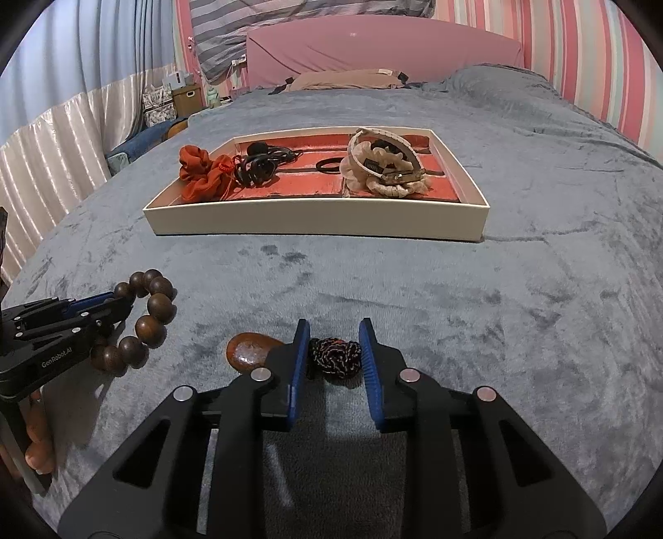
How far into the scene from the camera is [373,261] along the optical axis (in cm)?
18.0

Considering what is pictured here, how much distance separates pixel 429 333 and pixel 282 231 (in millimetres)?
138

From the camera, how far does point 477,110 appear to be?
0.695m

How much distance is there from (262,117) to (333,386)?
0.757m

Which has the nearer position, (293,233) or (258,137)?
(293,233)

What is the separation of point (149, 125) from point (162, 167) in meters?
1.629

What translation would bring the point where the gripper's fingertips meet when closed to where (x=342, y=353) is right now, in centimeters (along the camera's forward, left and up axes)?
(-1.5, -0.4, -0.5)

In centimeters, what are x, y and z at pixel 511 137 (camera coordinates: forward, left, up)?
(44.6, -43.3, 30.3)

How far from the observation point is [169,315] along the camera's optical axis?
0.148 metres

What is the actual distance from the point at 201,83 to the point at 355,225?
7.479 feet

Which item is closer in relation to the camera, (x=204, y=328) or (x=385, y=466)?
(x=385, y=466)

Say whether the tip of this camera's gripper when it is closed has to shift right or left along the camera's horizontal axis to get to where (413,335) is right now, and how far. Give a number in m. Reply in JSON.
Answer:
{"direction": "right", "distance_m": 0.045}

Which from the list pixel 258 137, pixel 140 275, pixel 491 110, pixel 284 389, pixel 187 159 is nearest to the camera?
pixel 284 389

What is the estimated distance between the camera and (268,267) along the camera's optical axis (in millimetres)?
183

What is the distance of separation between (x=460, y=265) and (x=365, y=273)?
0.072 m

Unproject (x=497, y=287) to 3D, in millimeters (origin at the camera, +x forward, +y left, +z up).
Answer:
(153, -117, -16)

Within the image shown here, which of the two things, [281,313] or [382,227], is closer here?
[281,313]

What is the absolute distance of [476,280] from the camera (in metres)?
0.160

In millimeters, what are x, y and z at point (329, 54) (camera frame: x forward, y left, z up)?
(1267, 15, 1377)

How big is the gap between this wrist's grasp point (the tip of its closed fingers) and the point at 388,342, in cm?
3.1

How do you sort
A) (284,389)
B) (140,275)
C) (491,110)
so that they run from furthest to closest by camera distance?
(491,110) > (140,275) > (284,389)

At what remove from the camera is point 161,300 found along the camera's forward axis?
0.477 ft

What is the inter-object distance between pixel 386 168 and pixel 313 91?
1.105 m

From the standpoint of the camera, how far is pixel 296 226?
20.3 centimetres

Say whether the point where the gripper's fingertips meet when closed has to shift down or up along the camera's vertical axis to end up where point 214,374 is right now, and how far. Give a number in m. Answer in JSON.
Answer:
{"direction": "down", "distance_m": 0.024}

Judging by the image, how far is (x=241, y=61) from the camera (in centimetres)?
136.4

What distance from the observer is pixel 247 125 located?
23.19 inches
